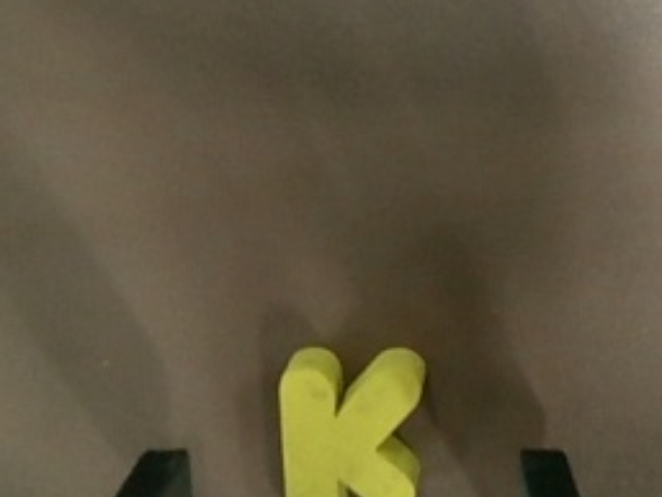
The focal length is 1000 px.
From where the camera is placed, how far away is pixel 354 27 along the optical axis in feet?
0.478

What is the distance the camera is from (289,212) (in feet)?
0.512

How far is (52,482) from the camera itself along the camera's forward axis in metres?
0.178

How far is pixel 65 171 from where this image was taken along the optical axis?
16.0 cm

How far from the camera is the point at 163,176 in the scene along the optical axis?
0.158 metres

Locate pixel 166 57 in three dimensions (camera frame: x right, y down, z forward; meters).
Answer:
(-0.025, -0.029, 0.152)

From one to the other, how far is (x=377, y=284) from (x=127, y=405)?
47 millimetres

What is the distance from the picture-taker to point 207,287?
0.533 feet

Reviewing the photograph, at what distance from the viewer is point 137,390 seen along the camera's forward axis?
170 mm

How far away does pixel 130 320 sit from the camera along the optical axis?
166 millimetres

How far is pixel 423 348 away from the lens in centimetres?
15.9

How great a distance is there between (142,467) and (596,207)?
7.9 centimetres

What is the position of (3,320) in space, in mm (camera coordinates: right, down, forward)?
(-53, 11, 170)

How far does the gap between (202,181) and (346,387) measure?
40 mm

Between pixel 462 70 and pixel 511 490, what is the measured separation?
2.68 inches

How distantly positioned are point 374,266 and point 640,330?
0.137ft

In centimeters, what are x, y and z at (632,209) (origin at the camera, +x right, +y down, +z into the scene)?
(4.5, -0.6, 14.7)
